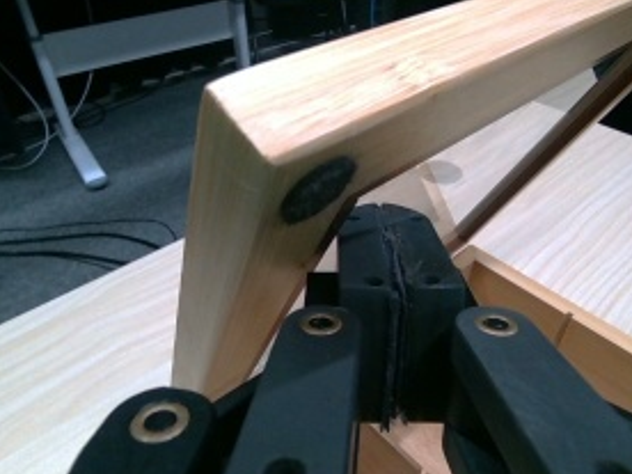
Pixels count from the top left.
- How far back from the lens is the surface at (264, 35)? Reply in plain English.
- In camera coordinates, the surface at (264, 35) has a depth of 249.2 cm.
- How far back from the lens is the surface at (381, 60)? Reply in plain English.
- In camera coordinates, the surface at (381, 60) has a depth of 6.7 cm.
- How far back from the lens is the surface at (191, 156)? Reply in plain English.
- In camera coordinates, the surface at (191, 156) has a depth of 180.4 cm.
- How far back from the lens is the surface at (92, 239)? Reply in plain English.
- In camera coordinates, the surface at (92, 239) has a depth of 146.5 cm.
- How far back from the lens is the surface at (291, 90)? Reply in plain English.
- In camera coordinates, the surface at (291, 90) has a depth of 6.1 cm.
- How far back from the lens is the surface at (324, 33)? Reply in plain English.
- In camera coordinates, the surface at (324, 33) has a depth of 252.8 cm.
